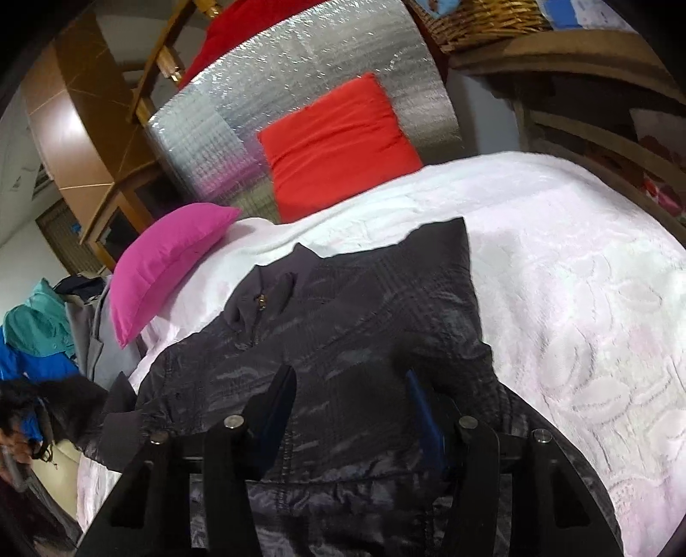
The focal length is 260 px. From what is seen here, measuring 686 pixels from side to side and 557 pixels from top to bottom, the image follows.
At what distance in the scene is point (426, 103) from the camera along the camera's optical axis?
0.60m

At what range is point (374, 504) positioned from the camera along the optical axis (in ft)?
0.41

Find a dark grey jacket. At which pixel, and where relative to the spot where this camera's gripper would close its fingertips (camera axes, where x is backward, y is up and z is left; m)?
(352, 325), offset (-0.109, 0.015, -0.003)

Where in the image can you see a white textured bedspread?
[578, 279]

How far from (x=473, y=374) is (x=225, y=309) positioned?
362 millimetres

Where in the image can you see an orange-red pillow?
(338, 142)

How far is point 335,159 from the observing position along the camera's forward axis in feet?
1.96

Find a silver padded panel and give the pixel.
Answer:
(299,72)

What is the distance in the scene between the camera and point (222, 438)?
0.216 ft

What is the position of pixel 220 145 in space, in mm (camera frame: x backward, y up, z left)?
(-730, 549, 445)

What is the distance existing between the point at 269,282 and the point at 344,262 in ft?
0.43

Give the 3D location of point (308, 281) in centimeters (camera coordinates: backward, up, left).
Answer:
(-33.3, 2.6, 4.9)

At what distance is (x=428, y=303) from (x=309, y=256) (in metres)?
0.22

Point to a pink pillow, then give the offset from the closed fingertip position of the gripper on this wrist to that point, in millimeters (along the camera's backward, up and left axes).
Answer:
(167, 261), offset (-320, 120, 372)

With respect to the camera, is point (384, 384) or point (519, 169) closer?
point (384, 384)

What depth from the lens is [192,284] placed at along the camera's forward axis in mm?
520

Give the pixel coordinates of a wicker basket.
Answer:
(484,16)

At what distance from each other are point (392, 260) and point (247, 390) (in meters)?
0.20

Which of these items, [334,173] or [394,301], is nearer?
[394,301]

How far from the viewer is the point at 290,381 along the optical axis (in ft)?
0.37

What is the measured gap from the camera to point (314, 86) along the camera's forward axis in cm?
60.3

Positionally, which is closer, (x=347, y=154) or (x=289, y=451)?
(x=289, y=451)

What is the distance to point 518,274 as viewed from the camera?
8.94 inches
